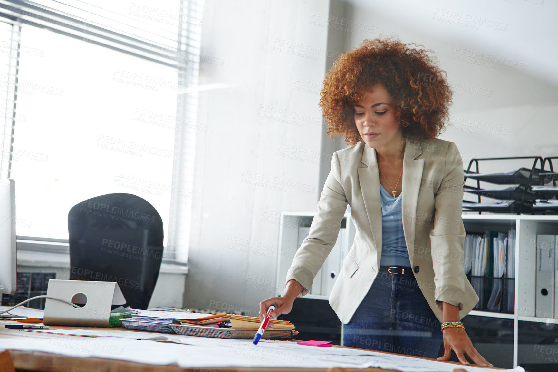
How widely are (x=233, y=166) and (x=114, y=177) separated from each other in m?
0.89

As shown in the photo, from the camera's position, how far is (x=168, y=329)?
1.09 m

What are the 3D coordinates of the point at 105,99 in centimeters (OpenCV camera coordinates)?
(-126, -62, 330)

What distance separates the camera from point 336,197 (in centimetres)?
148

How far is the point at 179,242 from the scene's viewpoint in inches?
146

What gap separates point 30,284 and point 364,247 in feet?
6.95

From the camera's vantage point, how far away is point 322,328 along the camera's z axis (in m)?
2.69

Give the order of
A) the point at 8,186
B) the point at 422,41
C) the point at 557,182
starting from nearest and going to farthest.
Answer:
1. the point at 8,186
2. the point at 557,182
3. the point at 422,41

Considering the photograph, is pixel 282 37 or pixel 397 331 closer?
pixel 397 331

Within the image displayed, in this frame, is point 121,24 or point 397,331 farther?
point 121,24

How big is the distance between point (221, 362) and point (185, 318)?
0.50 metres

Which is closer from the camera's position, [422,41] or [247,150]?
[422,41]

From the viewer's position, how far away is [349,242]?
2570 millimetres

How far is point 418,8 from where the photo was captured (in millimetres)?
3047

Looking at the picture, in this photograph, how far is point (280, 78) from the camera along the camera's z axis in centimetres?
345

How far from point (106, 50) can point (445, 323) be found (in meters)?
3.10

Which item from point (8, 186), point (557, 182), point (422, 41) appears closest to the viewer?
point (8, 186)

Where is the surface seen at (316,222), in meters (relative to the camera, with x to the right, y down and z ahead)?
(0.12, 0.12, 1.44)

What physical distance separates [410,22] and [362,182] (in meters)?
2.06

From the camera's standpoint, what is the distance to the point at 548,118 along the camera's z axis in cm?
249

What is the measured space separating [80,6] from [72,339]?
2.99m

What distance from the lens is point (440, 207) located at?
1.31m

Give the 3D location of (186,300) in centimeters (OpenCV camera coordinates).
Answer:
(-74, 91, 362)
